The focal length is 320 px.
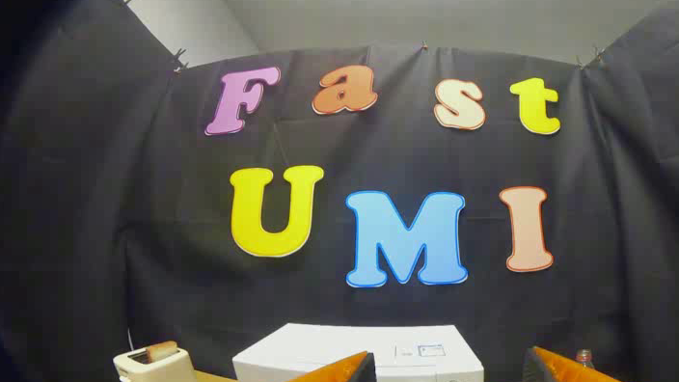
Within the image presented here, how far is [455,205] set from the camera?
839 millimetres

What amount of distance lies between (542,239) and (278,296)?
78.9 cm

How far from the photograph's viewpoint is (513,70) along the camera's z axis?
935mm

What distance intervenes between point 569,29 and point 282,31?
2.12 meters

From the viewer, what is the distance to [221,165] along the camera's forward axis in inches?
40.12

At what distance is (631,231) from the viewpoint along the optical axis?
0.54 m

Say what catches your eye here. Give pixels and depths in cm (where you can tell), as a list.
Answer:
- cream toaster (156, 379)
- white microwave (406, 381): 34.0 cm

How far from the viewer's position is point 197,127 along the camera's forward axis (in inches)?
42.80

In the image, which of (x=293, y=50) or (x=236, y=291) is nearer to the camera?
(x=236, y=291)

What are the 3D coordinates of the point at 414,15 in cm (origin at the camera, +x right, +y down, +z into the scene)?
(37.6, -140.9, 185.4)

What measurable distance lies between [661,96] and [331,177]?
98.4cm

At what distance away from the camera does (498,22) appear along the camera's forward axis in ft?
5.45

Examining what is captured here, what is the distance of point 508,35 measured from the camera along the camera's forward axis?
169.5 centimetres

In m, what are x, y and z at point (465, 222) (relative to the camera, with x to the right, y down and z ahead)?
(0.345, 0.098, 0.819)

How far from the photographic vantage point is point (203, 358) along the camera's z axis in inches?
31.84

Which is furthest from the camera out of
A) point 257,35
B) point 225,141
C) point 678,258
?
point 257,35

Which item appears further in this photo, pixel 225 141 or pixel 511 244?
pixel 225 141

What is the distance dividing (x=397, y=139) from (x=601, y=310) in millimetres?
847
